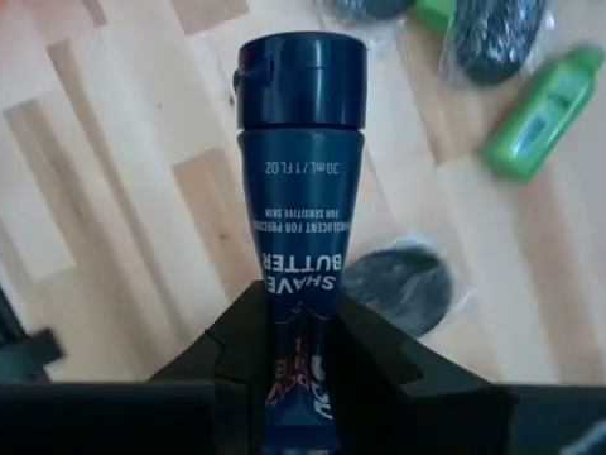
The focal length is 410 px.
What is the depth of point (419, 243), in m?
0.31
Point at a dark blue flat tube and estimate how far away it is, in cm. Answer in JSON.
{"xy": [301, 164], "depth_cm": 7.8}
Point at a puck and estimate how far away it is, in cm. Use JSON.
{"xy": [405, 285], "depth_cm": 30.5}
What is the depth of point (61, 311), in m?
0.29
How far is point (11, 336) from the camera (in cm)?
28.8
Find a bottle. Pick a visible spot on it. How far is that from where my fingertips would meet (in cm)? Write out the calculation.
Where the fingertips would meet: pixel (295, 299), depth ≈ 10.9 cm
Bottle: pixel (544, 113), depth ≈ 27.3 cm
Ahead = object depth − fingertip depth = 27.3 − 10.9 = 16.4 cm
Right of the fingertips ≈ 18.5 cm
Down from the fingertips ≈ -9.7 cm
Straight-line distance = √(ahead² + right² + down²) = √(16.4² + 18.5² + (-9.7)²) = 26.6 cm
